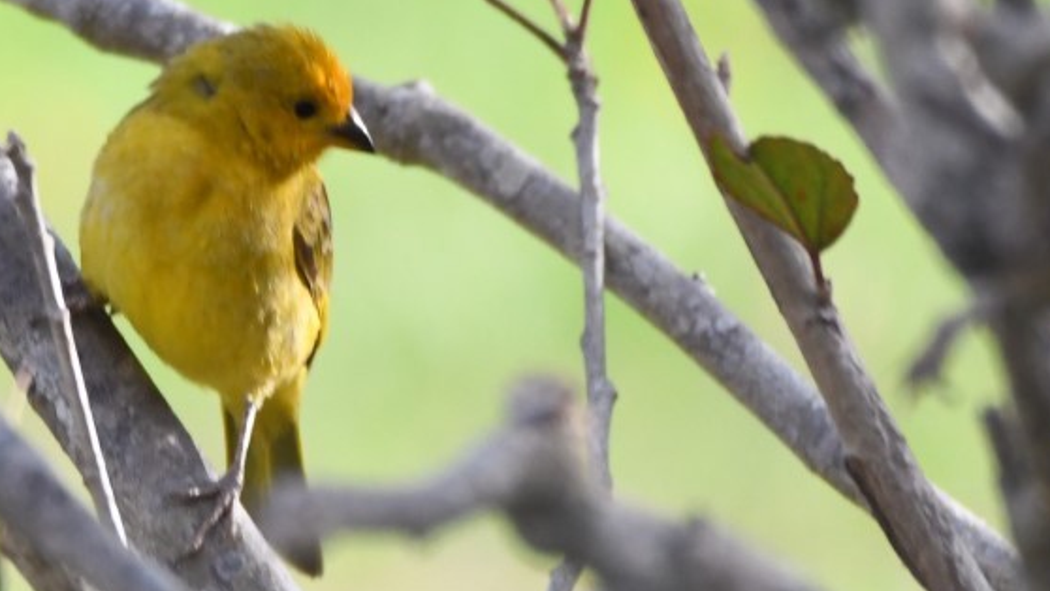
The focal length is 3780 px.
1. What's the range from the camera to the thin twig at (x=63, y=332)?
792 millimeters
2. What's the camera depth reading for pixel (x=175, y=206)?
1200 millimeters
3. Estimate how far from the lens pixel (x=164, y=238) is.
1180 millimeters
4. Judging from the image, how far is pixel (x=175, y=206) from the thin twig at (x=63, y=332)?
409 millimeters
